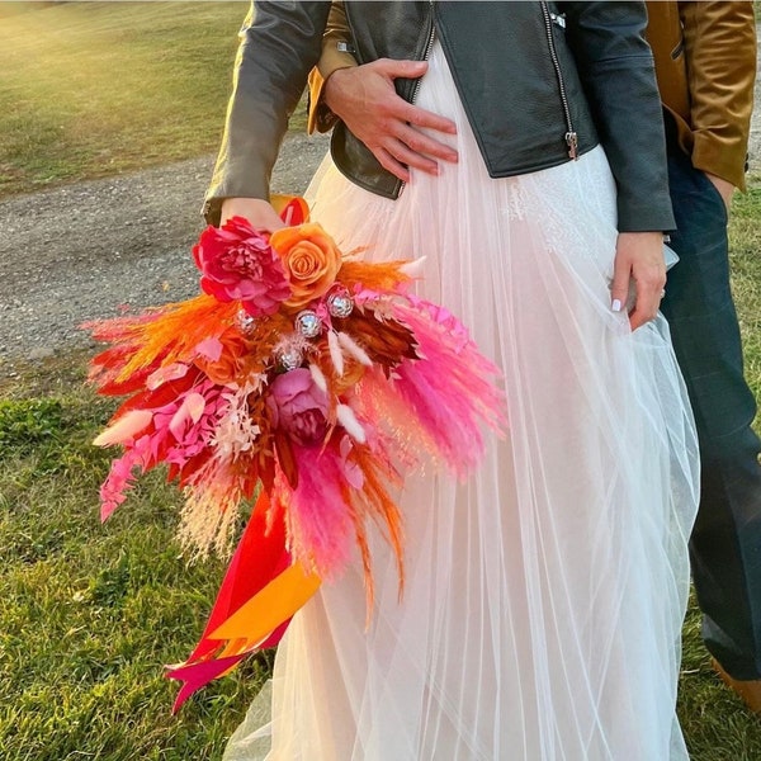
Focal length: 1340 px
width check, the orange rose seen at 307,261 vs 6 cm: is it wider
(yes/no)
Yes.
